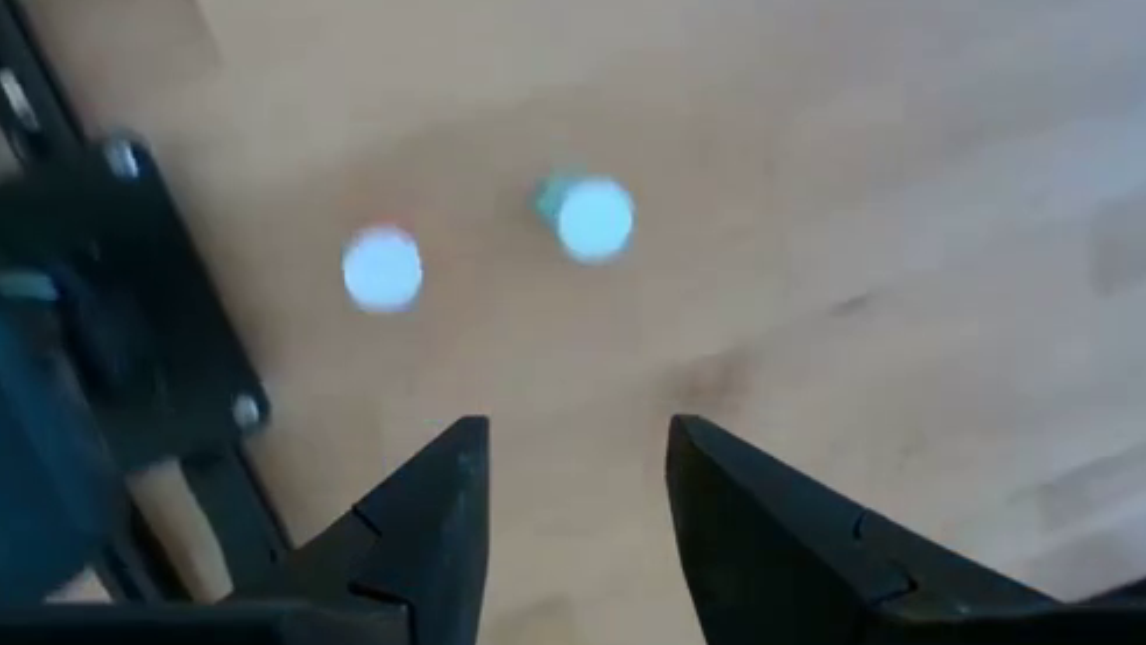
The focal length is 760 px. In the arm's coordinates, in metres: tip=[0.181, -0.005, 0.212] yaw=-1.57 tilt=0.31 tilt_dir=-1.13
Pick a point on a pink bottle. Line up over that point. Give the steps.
Pink bottle: at (383, 266)
Where the gripper would land: (399, 283)
Error right in the image: about -0.005 m
Error up in the image: about 0.006 m
Image right, in the arm's axes = (cos(yaw), sin(yaw)) = (cos(-1.57), sin(-1.57)) = (0.001, -1.000)
Image up, in the arm's axes = (-sin(yaw), cos(yaw)) = (1.000, 0.001)
Move = error right * image right + error up * image up = -0.005 * (0.001, -1.000) + 0.006 * (1.000, 0.001) = (0.006, 0.005) m
New position = tip + move = (0.181, -0.005) + (0.006, 0.005) = (0.187, 0.000) m
Length of the move = sqrt(0.006^2 + 0.005^2) = 0.008 m
Lined up to begin with (within 0.02 m)? 0.008 < 0.02, so yes
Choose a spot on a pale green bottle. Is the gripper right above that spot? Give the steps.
Pale green bottle: at (592, 217)
Where the gripper would land: (399, 283)
Error right in the image: about 0.066 m
Error up in the image: about 0.022 m
Image right, in the arm's axes = (cos(yaw), sin(yaw)) = (cos(-1.57), sin(-1.57)) = (0.001, -1.000)
Image up, in the arm's axes = (-sin(yaw), cos(yaw)) = (1.000, 0.001)
Move = error right * image right + error up * image up = 0.066 * (0.001, -1.000) + 0.022 * (1.000, 0.001) = (0.022, -0.066) m
New position = tip + move = (0.181, -0.005) + (0.022, -0.066) = (0.203, -0.071) m
Length of the move = sqrt(0.022^2 + (-0.066)^2) = 0.070 m
Lined up (within 0.02 m)? 0.070 >= 0.02, so no
